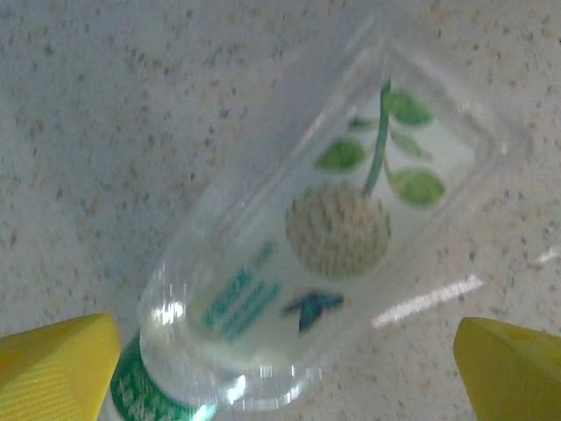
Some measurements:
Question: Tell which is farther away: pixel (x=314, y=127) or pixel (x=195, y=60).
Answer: Pixel (x=195, y=60)

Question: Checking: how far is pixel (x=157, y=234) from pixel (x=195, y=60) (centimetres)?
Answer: 7 centimeters

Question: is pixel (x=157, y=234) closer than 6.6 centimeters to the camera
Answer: No

